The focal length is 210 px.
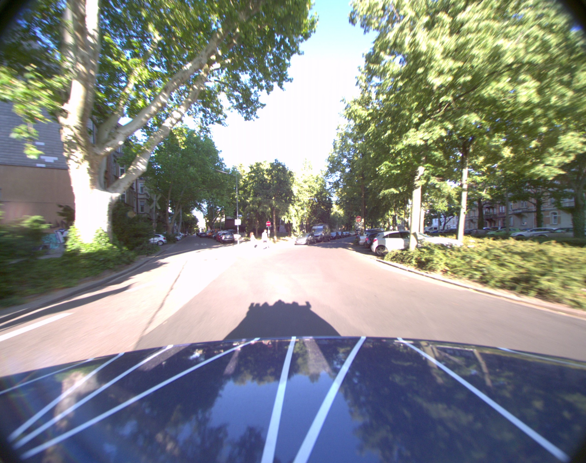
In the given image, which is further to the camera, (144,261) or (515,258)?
(144,261)

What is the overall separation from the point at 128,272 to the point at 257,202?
18.4m

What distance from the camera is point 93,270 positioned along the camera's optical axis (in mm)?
7272

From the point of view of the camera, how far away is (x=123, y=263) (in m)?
9.16

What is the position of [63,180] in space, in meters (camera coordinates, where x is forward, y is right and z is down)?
(21.24, -23.78, -5.49)

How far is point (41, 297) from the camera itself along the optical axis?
5.10 metres

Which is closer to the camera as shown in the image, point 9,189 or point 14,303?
point 14,303

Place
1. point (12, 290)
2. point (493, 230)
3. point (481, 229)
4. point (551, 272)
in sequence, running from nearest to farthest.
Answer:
1. point (551, 272)
2. point (12, 290)
3. point (493, 230)
4. point (481, 229)

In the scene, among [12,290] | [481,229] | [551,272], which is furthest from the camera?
[481,229]

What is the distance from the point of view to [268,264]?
33.8 ft

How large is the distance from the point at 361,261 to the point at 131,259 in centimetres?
1137

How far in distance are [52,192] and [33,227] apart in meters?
24.6

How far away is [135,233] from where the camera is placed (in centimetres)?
1336

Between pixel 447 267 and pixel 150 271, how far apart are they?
38.2ft

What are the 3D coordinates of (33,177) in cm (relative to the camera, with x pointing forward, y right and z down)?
(2030, -2571, -557)

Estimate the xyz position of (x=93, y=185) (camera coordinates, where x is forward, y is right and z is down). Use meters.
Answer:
(8.18, -7.98, -1.92)

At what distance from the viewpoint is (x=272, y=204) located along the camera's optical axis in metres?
27.8

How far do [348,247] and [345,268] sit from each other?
1068 centimetres

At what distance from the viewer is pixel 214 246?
934 inches

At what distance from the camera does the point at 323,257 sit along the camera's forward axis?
39.5 feet

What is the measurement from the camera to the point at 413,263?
7.95 m

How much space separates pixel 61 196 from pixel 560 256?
1385 inches

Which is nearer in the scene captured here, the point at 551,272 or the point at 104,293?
the point at 551,272
